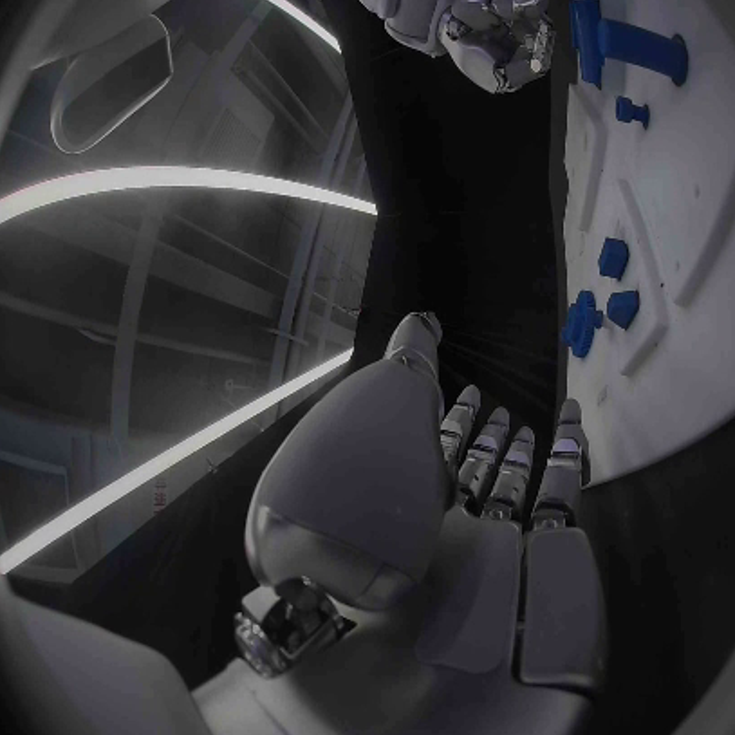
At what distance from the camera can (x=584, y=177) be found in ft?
0.512

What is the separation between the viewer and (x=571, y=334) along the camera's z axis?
19.5 cm

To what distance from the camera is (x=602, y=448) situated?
0.128 meters

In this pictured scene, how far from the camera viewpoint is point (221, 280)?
1.880 metres
